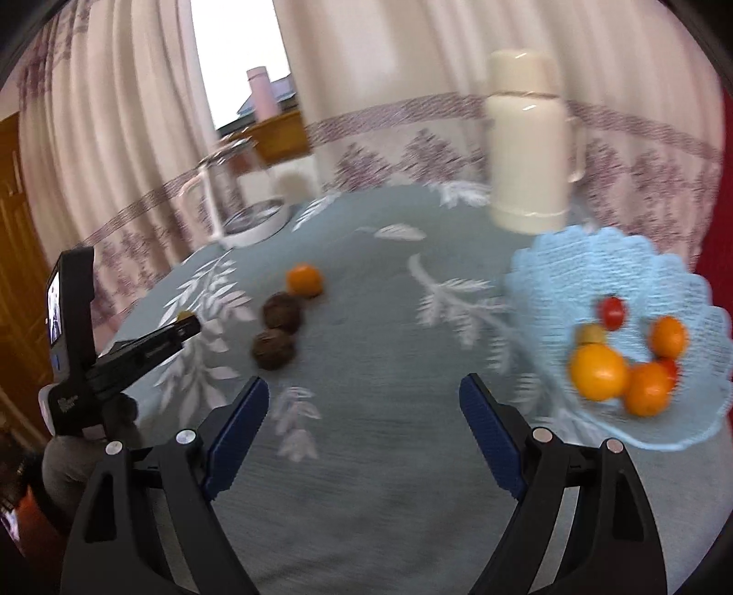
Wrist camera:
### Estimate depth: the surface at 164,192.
approximately 65.1 centimetres

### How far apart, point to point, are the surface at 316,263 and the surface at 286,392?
approximately 19.3 centimetres

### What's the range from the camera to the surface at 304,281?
approximately 29.4 centimetres

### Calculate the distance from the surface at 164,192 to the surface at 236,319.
approximately 67.2 centimetres

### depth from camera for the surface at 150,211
approximately 63.9 centimetres

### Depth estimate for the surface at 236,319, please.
approximately 30.6 centimetres

